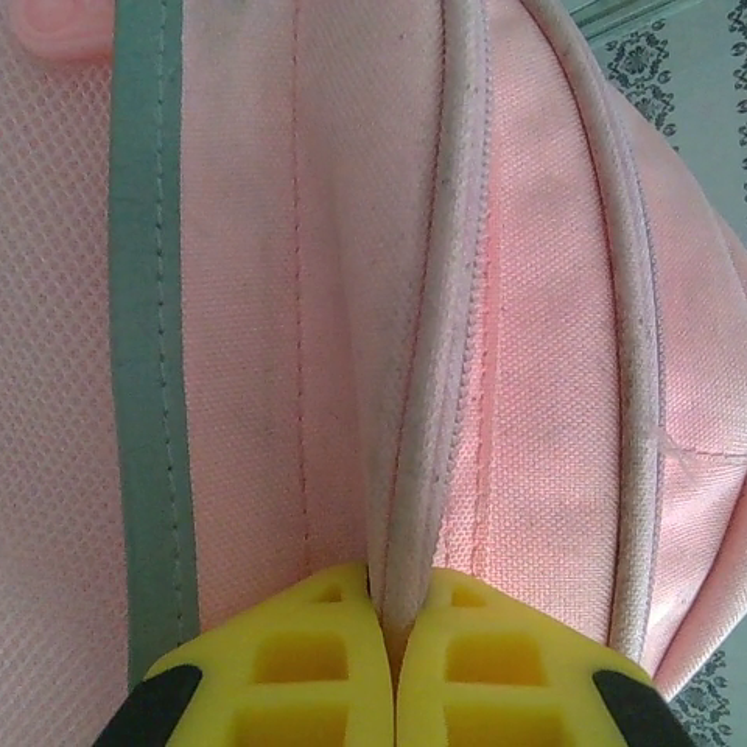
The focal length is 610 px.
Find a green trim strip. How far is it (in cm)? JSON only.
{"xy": [147, 364], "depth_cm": 8.8}
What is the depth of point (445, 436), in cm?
7.8
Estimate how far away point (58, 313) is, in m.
0.097
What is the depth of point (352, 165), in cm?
8.5
